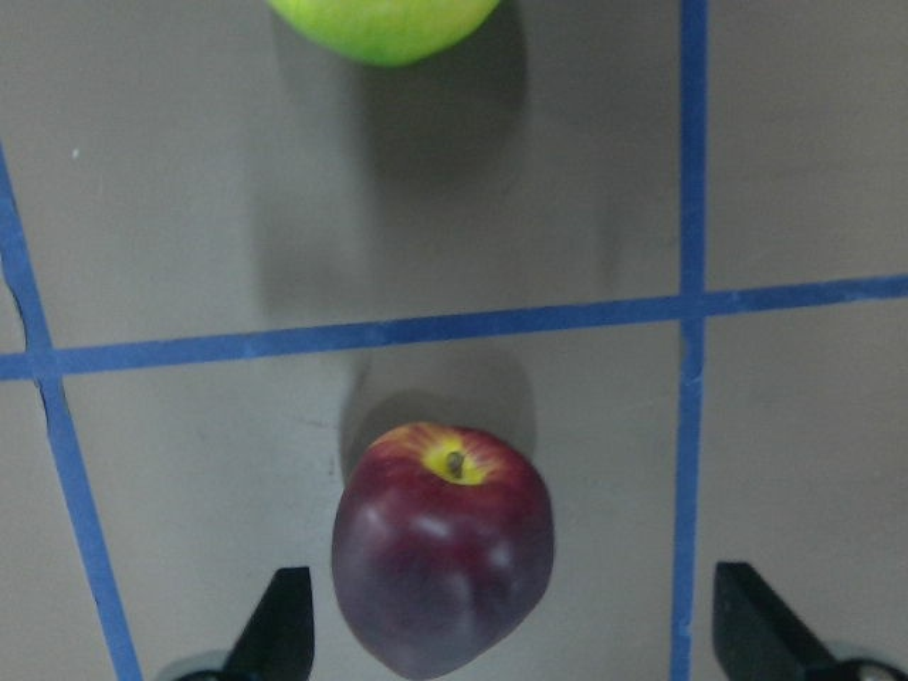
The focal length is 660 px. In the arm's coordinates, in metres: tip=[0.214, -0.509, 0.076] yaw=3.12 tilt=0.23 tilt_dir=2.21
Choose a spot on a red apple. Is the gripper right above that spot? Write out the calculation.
Red apple: at (443, 552)
Going straight down, the gripper lands at: (479, 492)
Error right in the picture ~ -0.013 m
Error up in the picture ~ -0.012 m
Picture right, in the arm's axes = (cos(yaw), sin(yaw)) = (cos(3.12), sin(3.12)) = (-1.000, 0.022)
Picture up, in the arm's axes = (-sin(yaw), cos(yaw)) = (-0.022, -1.000)
Move = error right * picture right + error up * picture up = -0.013 * (-1.000, 0.022) + (-0.012) * (-0.022, -1.000) = (0.013, 0.012) m
Target = tip + move = (0.214, -0.509) + (0.013, 0.012) = (0.227, -0.497) m
Distance to move = sqrt(0.013**2 + 0.012**2) = 0.018 m
Lined up (within 0.02 m)? 0.018 < 0.02, so yes
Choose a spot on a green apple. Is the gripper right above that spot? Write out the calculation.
Green apple: at (373, 31)
Going straight down, the gripper lands at: (479, 492)
Error right in the picture ~ -0.024 m
Error up in the picture ~ 0.131 m
Picture right, in the arm's axes = (cos(yaw), sin(yaw)) = (cos(3.12), sin(3.12)) = (-1.000, 0.022)
Picture up, in the arm's axes = (-sin(yaw), cos(yaw)) = (-0.022, -1.000)
Move = error right * picture right + error up * picture up = -0.024 * (-1.000, 0.022) + 0.131 * (-0.022, -1.000) = (0.021, -0.132) m
Target = tip + move = (0.214, -0.509) + (0.021, -0.132) = (0.235, -0.641) m
Distance to move = sqrt(0.021**2 + (-0.132)**2) = 0.134 m
Lined up (within 0.02 m)? 0.134 >= 0.02, so no
